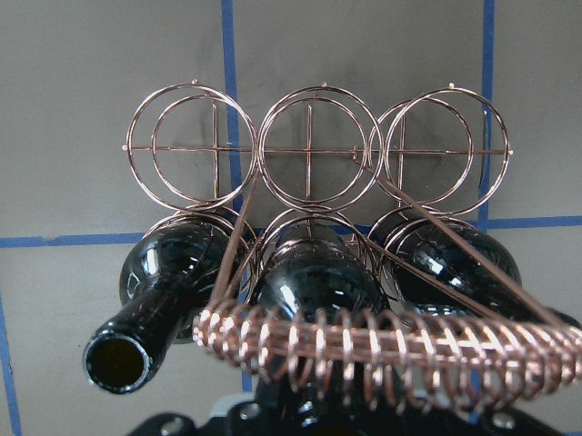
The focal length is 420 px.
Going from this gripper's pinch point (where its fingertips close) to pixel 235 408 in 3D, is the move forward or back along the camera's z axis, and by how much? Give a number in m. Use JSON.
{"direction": "back", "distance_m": 0.046}

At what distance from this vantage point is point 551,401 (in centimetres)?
44.4

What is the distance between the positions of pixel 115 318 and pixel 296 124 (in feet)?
0.88

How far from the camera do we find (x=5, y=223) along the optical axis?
40.2 cm

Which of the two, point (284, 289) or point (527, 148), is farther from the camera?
point (527, 148)

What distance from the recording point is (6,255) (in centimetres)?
40.8

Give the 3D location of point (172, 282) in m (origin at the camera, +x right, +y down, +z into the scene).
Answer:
(-0.062, 0.034, 0.212)

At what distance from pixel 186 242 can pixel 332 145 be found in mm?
196

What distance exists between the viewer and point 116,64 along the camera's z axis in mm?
380

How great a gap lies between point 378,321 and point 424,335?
1.0 centimetres

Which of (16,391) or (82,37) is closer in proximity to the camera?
(82,37)

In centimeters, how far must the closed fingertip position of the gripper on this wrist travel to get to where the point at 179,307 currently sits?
7.8

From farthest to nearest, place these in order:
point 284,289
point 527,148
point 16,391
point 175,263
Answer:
1. point 16,391
2. point 527,148
3. point 175,263
4. point 284,289

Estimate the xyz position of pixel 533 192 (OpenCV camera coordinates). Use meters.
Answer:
(0.230, -0.023, 0.407)

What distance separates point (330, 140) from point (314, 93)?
46 millimetres

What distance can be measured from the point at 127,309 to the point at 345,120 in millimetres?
278

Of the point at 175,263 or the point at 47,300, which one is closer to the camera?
the point at 175,263

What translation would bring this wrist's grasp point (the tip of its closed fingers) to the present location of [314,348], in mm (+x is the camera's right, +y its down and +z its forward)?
(-7, -33, -73)

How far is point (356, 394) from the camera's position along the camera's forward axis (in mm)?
116

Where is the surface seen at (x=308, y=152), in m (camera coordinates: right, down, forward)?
(0.012, -0.059, 0.394)

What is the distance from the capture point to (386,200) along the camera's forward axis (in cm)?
40.3

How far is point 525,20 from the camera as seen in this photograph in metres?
0.38

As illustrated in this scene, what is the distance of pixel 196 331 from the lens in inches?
3.68

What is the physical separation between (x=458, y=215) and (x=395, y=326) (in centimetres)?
34.8

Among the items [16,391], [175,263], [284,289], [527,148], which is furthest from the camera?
[16,391]

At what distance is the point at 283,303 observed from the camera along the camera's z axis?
0.614 feet

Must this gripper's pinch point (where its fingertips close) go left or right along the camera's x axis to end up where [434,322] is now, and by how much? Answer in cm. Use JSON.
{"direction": "right", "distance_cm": 1.9}
